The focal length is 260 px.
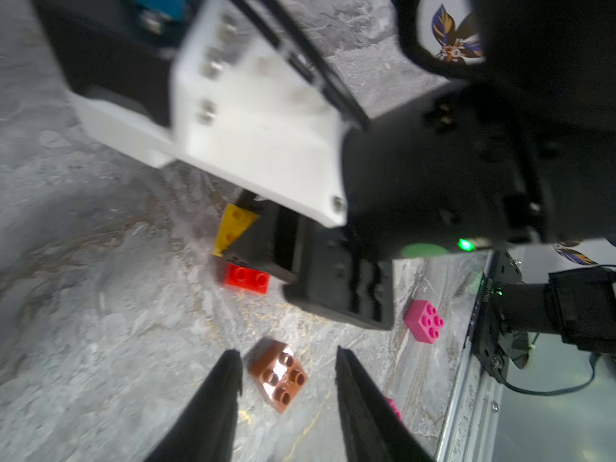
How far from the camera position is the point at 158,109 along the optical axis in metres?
0.07

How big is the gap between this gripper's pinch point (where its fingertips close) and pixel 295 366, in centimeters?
12.3

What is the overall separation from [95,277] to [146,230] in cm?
4.0

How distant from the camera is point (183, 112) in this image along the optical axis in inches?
2.60

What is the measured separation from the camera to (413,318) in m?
0.30

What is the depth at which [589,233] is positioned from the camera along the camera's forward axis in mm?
92

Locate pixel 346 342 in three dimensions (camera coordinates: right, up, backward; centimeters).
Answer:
(3.6, -10.0, -25.8)

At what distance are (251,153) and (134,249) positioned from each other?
5.56 inches

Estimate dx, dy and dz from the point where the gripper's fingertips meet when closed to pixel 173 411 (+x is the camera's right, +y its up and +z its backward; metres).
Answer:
(-0.083, -0.065, -0.073)

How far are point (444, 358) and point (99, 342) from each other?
35.7 cm

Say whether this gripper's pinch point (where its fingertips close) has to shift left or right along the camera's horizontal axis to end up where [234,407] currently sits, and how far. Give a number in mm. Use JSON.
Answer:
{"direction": "left", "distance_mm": 19}

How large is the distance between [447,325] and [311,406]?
0.22 m

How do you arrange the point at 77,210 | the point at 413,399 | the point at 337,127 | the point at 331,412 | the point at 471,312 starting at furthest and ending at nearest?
the point at 471,312, the point at 413,399, the point at 331,412, the point at 77,210, the point at 337,127

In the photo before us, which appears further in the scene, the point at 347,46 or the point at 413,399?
the point at 347,46

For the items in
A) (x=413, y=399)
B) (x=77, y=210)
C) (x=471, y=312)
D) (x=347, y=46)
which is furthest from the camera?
(x=471, y=312)

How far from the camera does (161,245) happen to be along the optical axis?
0.18m

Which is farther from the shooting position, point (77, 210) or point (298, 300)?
point (77, 210)

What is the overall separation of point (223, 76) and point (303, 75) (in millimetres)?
28

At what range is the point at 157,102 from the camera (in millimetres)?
68

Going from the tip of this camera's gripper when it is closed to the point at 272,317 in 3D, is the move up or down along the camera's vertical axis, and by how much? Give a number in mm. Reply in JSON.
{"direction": "down", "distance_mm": 22}

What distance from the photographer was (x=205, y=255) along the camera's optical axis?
197 millimetres

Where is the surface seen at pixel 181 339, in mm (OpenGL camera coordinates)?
(-89, -71, -179)

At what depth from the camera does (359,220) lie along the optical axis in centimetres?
11.7

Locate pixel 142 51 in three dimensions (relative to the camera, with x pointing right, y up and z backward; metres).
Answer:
(-0.040, 0.041, -0.058)

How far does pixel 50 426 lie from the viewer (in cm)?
13.6
